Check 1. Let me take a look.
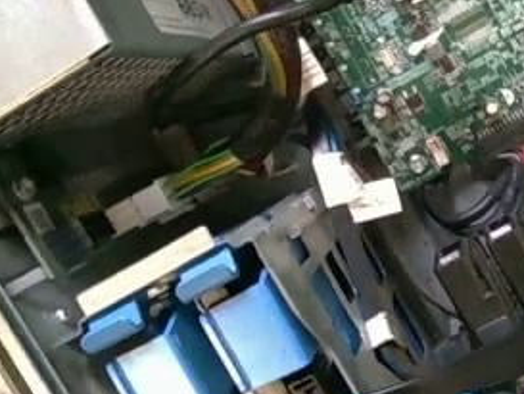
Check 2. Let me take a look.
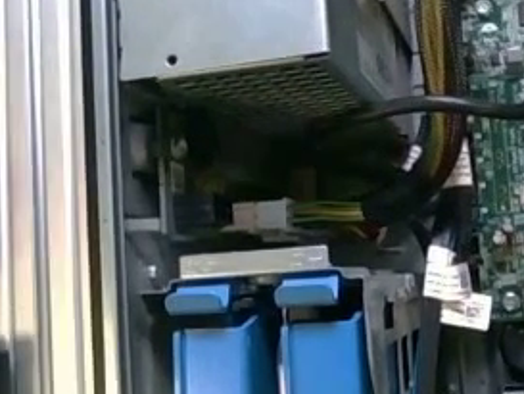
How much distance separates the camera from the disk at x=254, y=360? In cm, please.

About 21.8 centimetres

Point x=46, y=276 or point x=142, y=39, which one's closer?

Point x=142, y=39

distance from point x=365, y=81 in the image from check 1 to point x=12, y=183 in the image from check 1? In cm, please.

About 15.6 centimetres

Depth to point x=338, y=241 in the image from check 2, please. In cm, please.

About 29.3 centimetres

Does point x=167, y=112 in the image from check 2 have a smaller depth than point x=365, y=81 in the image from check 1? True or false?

True

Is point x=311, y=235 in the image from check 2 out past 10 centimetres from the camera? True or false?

True

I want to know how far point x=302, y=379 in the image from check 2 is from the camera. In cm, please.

About 20.9 centimetres

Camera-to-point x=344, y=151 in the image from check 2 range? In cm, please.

About 31.1 centimetres

